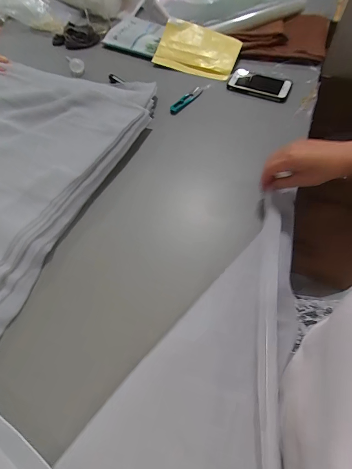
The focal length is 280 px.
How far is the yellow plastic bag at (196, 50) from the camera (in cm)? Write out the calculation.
Endpoints: (160, 40), (235, 63)
Physical size ≈ 19.1 cm
Size in the image = √((235 - 160)² + (63 - 40)²) = 78 px
Distance from the camera = focal length × physical size / size in the image = 280 × 19.1 / 78 = 68.6 cm
